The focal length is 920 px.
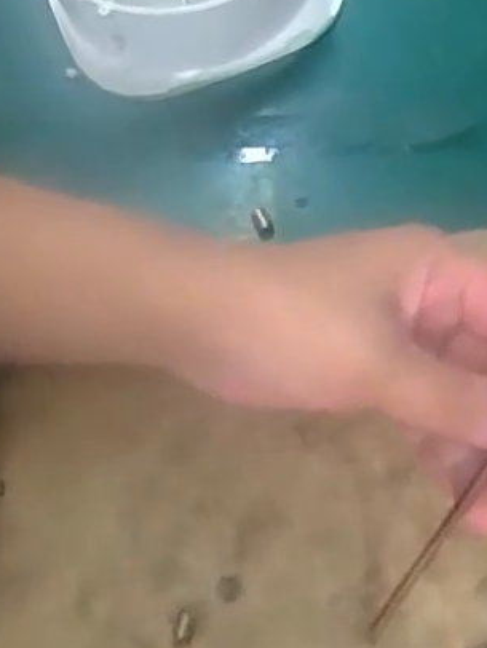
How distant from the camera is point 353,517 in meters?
0.358

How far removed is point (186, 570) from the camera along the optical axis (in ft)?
1.184

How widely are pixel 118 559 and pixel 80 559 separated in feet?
0.045

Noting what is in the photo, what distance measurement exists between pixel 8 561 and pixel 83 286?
0.107 m

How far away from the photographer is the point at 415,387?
29.4cm

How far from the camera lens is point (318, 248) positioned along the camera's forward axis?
0.311 m

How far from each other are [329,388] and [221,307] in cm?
4.4

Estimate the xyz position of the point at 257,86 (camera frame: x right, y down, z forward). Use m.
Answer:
(0.006, -0.112, 0.430)

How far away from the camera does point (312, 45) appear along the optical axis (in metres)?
0.433

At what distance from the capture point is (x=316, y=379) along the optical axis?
0.301m

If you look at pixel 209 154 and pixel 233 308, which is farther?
pixel 209 154

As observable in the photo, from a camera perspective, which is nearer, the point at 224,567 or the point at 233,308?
the point at 233,308

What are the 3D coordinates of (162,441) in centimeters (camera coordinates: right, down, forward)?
(-3.0, 4.3, 37.1)

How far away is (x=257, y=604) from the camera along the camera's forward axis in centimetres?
35.6

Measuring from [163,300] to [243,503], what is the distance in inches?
3.65

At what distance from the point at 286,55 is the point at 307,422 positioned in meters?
0.178

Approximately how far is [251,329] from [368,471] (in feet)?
0.295

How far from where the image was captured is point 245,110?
0.425 m

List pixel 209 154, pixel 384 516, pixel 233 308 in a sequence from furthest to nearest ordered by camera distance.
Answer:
pixel 209 154 > pixel 384 516 > pixel 233 308

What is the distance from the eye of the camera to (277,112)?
1.390 ft

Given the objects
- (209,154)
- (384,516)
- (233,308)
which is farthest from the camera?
(209,154)

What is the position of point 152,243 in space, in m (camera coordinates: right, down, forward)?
(-0.030, -0.028, 0.317)
